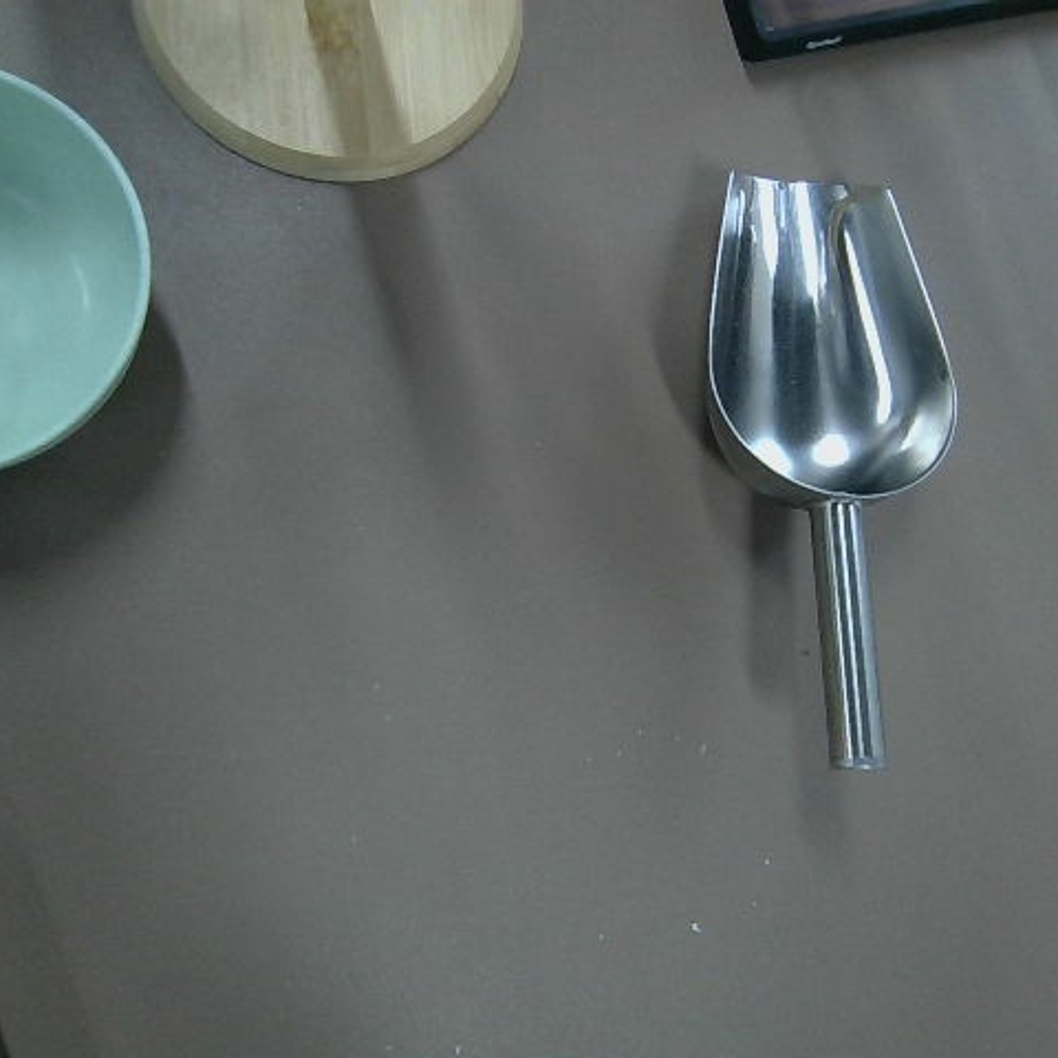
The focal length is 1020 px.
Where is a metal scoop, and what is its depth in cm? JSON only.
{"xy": [829, 369], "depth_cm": 39.3}
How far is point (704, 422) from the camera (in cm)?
40.7
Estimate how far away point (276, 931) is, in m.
0.357
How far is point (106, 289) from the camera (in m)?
0.343
